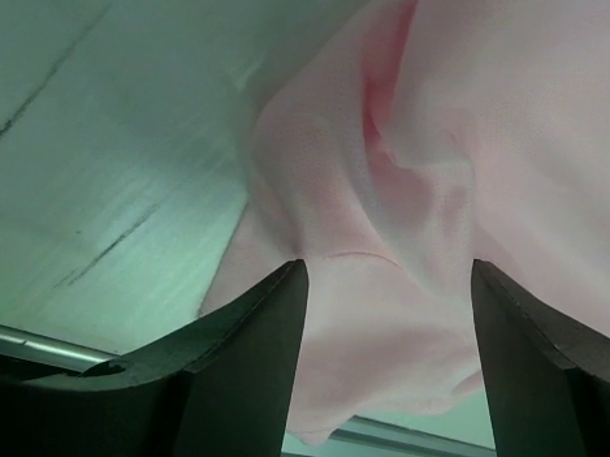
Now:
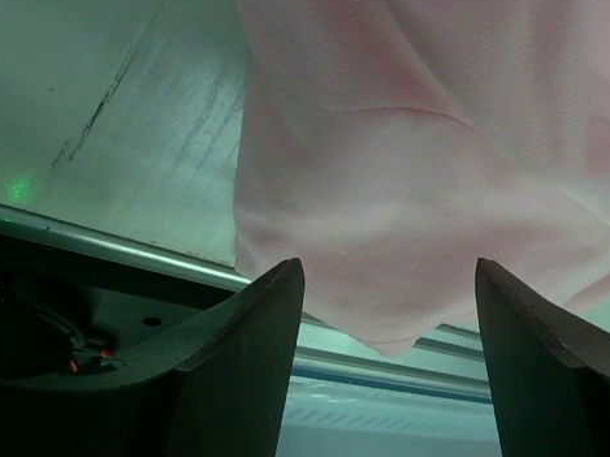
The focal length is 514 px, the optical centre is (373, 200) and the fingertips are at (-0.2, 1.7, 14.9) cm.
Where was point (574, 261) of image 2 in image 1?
[460, 356]
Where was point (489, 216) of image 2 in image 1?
[401, 325]
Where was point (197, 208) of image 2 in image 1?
[161, 325]
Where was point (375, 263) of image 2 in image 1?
[310, 366]
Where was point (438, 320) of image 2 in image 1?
[352, 412]
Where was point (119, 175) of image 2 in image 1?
[105, 296]
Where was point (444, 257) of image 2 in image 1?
[367, 358]
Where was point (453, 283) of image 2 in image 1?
[366, 380]
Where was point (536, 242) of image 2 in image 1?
[434, 343]
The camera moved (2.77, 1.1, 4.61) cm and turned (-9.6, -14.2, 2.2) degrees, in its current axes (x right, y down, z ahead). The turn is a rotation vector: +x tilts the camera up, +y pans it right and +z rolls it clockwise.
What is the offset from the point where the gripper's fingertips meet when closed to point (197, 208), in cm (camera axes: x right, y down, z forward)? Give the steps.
Same point in image 1: (161, 325)
Lens distortion: small
Corrected for the turn = (161, 325) rotated by (9.6, 14.2, -2.2) degrees = (305, 236)
Disparity in x = 305 - 197 = 108 px
Pixels from centre = 305 - 373 = -68 px
Depth = (focal length * move right - pixels from centre * move ahead) / disparity = (514 * 2.77 - (-68) * 4.61) / 108 = (1423.78 - (-313.48)) / 108 = 1737.26 / 108 = 16.1 cm
Right of the camera = (x - centre x) * depth / focal length = (197 - 373) * 16.1 / 514 = -5.5 cm
Down from the camera = (y - centre y) * depth / focal length = (208 - 200) * 16.1 / 514 = 0.3 cm
From the fingertips = (right, down, depth) - fingertips = (-5.5, 0.3, 16.1) - (-0.2, 1.7, 14.9) = (-5.3, -1.4, 1.2) cm
Is that point where the fingertips would close? no
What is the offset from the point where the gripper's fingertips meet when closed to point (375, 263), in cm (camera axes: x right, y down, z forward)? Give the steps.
Same point in image 1: (310, 366)
Lens distortion: small
Corrected for the turn = (310, 366) rotated by (9.6, 14.2, -2.2) degrees = (443, 275)
Disparity in x = 443 - 375 = 68 px
Pixels from centre = 443 - 373 = 70 px
Depth = (focal length * move right - pixels from centre * move ahead) / disparity = (514 * 2.77 - 70 * 4.61) / 68 = (1423.78 - 322.7) / 68 = 1101.08 / 68 = 16.2 cm
Right of the camera = (x - centre x) * depth / focal length = (375 - 373) * 16.2 / 514 = 0.1 cm
Down from the camera = (y - centre y) * depth / focal length = (263 - 200) * 16.2 / 514 = 2.0 cm
From the fingertips = (right, down, depth) - fingertips = (0.1, 2.0, 16.2) - (-0.2, 1.7, 14.9) = (0.3, 0.3, 1.3) cm
Is that point where the fingertips would close? maybe
